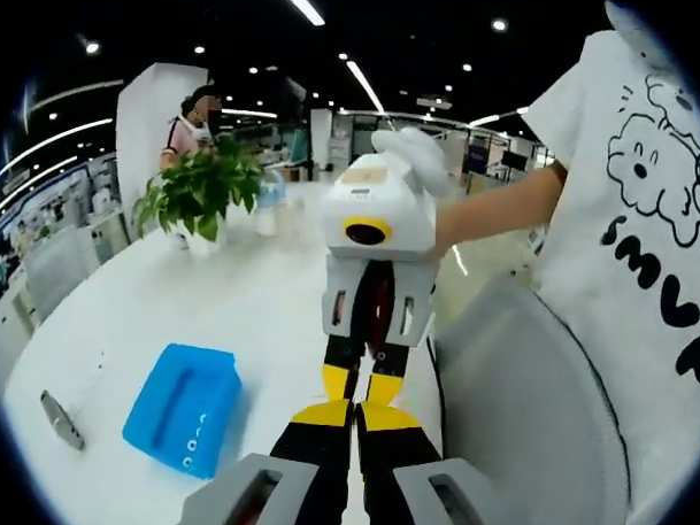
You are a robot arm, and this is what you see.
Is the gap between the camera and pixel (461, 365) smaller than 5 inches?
no
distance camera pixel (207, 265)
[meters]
The camera is 0.576 meters from pixel (207, 265).
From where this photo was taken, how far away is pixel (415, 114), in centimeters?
About 509.2 centimeters from the camera.
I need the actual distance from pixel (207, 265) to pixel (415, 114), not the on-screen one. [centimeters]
About 619.3 centimeters.
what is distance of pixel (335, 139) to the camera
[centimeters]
591.6 centimeters from the camera.
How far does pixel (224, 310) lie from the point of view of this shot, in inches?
Estimated at 16.5 inches.
